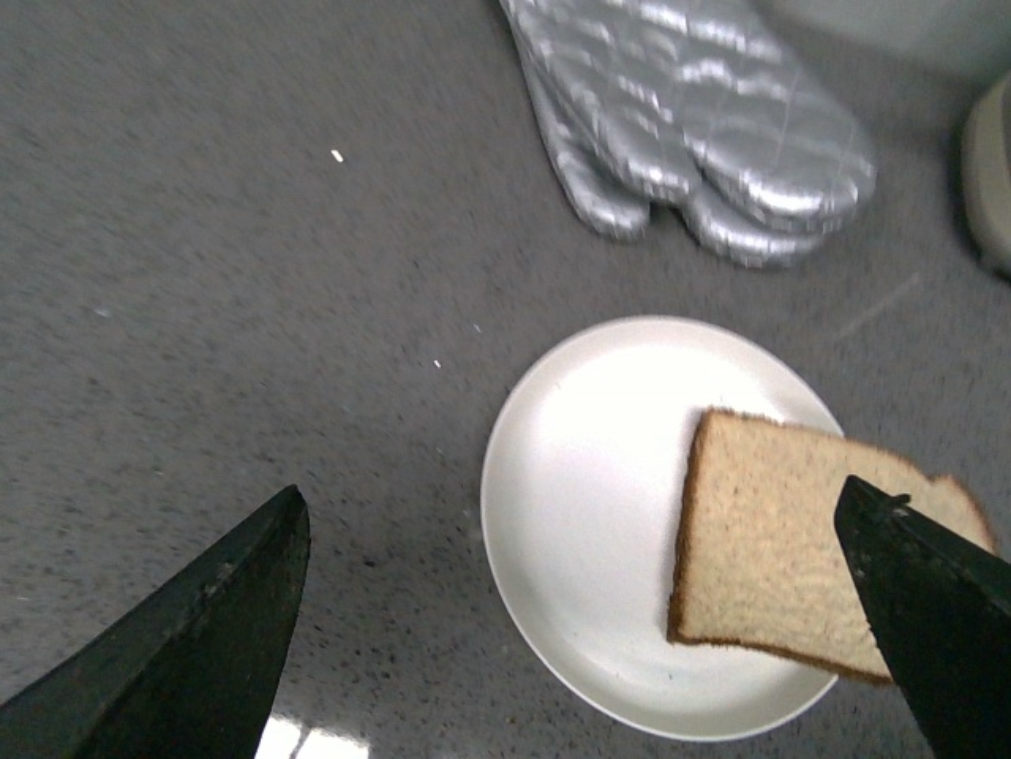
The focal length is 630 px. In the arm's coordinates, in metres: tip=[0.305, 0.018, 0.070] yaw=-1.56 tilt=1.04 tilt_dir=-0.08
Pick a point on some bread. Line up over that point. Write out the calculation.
Bread: pixel (763, 581)
Going straight down, the gripper lands at: (449, 647)
Gap right in the image ~ 0.135 m
Gap up in the image ~ 0.029 m
Image right, in the arm's axes = (cos(yaw), sin(yaw)) = (cos(-1.56), sin(-1.56)) = (0.011, -1.000)
Image up, in the arm's axes = (-sin(yaw), cos(yaw)) = (1.000, 0.011)
Move = gap right * image right + gap up * image up = 0.135 * (0.011, -1.000) + 0.029 * (1.000, 0.011) = (0.030, -0.135) m
Goal = tip + move = (0.305, 0.018) + (0.030, -0.135) = (0.335, -0.117) m
Distance to move = sqrt(0.030**2 + (-0.135)**2) = 0.138 m
Lined up to begin with (within 0.02 m)? 0.138 >= 0.02, so no
